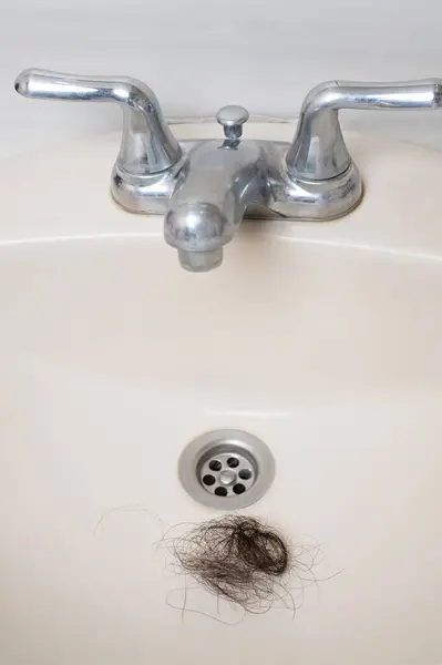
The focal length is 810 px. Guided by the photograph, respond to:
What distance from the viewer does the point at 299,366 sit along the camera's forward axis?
0.53 m

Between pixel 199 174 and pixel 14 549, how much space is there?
25cm

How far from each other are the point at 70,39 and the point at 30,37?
3 centimetres

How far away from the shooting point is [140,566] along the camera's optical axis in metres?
0.48

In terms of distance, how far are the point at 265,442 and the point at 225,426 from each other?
0.03m

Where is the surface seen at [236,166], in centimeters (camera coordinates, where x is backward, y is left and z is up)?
(-44, -1, 9)

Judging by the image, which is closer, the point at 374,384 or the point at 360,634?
the point at 360,634

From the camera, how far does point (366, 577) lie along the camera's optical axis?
0.46m

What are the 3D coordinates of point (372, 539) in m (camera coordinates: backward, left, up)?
(-0.48, -0.09, -0.12)

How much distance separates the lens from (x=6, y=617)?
45 cm

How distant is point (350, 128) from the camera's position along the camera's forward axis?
1.78ft

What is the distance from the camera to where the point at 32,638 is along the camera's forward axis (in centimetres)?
43

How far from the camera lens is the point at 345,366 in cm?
52

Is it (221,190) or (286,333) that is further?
(286,333)

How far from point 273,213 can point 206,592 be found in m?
0.22

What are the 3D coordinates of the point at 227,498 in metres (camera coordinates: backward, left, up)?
(-0.51, 0.00, -0.11)

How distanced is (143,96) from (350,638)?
0.31 meters

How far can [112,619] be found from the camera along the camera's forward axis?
0.45 metres

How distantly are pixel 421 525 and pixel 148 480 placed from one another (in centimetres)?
17

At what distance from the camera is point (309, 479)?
516mm
